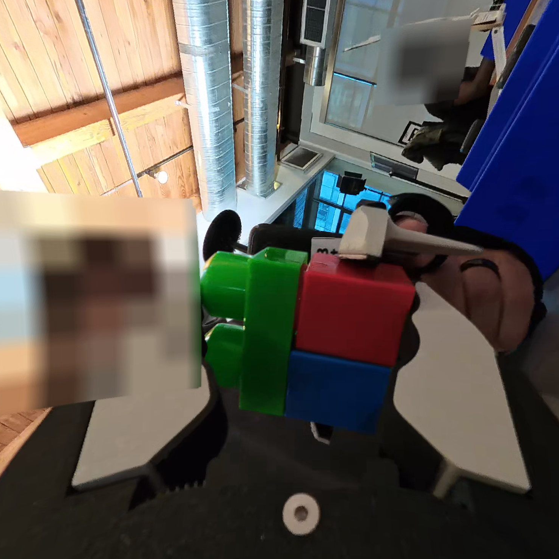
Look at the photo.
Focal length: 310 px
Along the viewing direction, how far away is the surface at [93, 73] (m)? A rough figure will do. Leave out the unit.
2.64
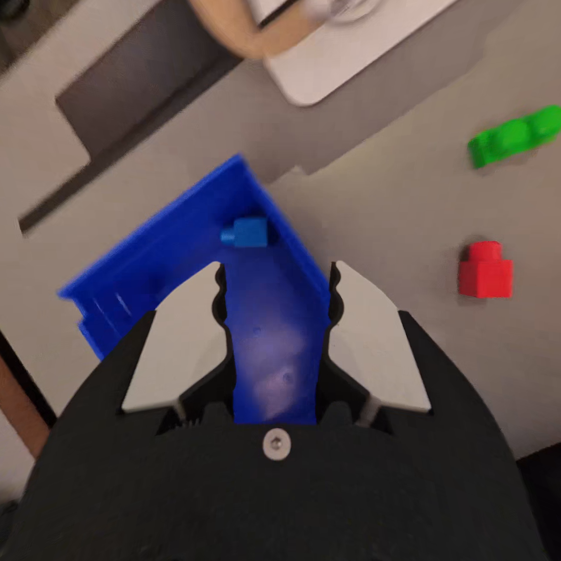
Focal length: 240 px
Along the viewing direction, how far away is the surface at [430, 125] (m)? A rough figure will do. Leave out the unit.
0.26
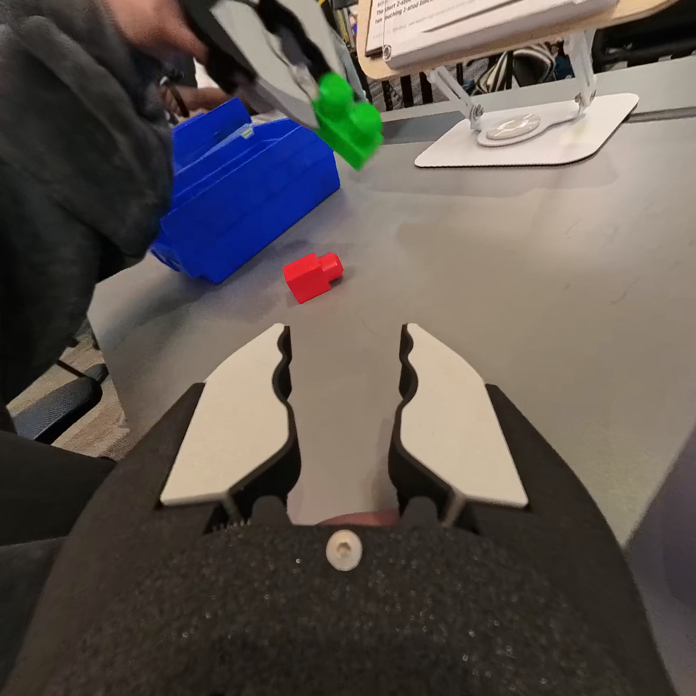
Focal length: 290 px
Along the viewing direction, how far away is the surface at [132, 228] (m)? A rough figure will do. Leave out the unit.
0.32
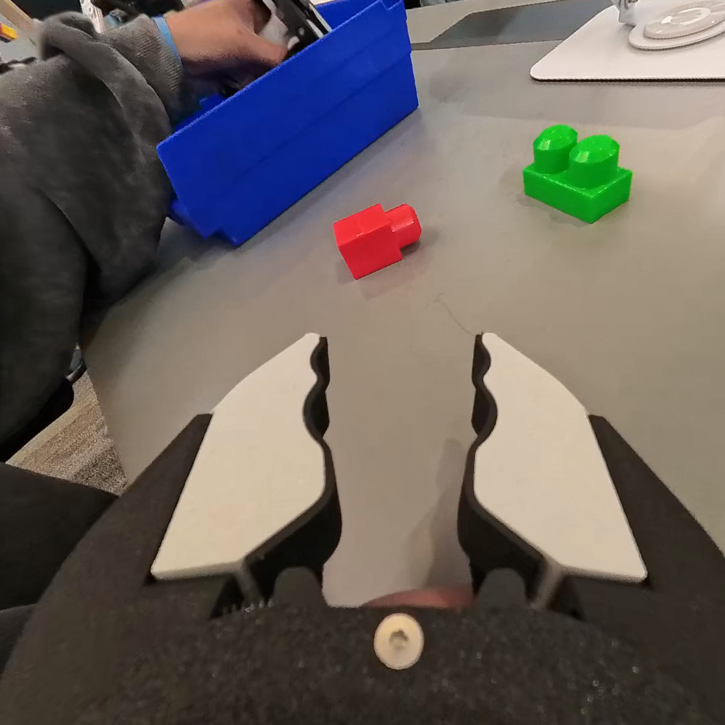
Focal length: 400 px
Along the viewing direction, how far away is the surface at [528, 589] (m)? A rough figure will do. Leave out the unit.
0.06
